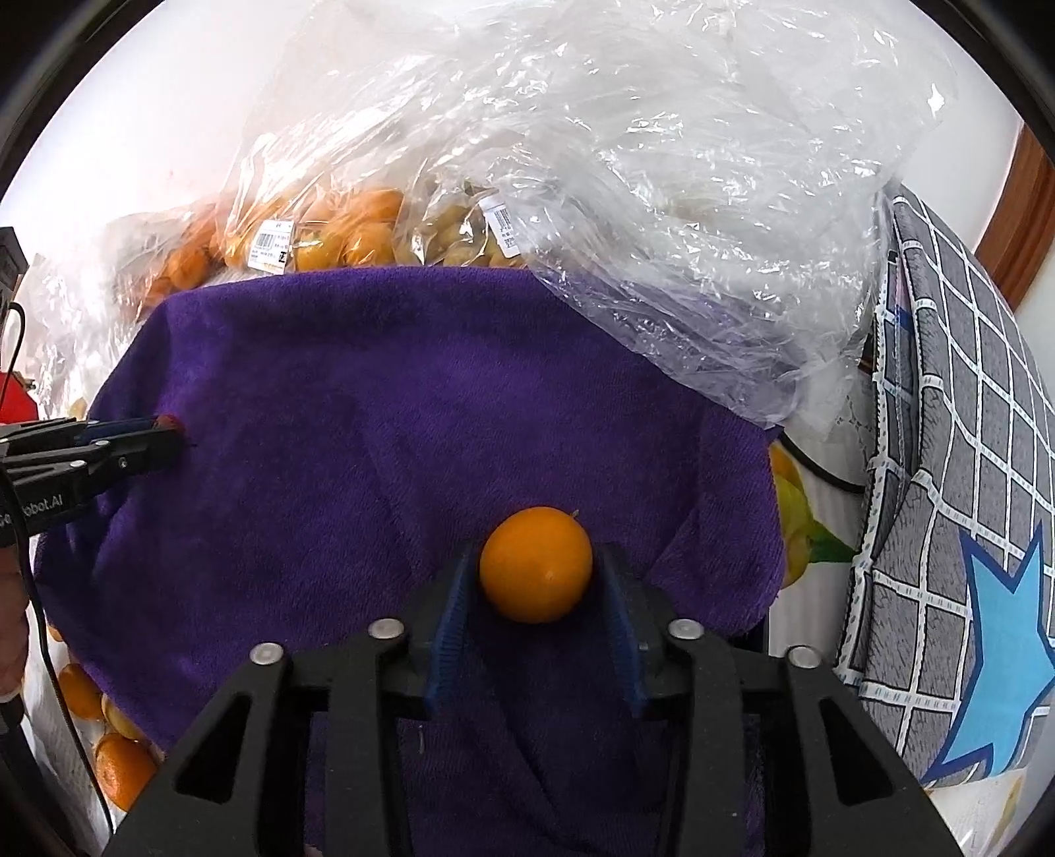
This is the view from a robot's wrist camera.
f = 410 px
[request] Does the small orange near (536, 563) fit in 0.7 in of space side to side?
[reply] Nope.
